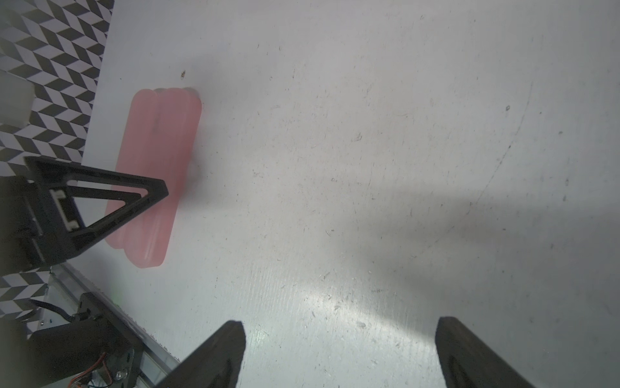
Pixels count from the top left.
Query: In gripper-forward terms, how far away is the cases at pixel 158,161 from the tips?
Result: 7.8 inches
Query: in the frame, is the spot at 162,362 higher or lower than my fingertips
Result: lower
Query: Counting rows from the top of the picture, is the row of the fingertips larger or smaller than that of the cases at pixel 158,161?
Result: larger
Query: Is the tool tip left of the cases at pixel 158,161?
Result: nope
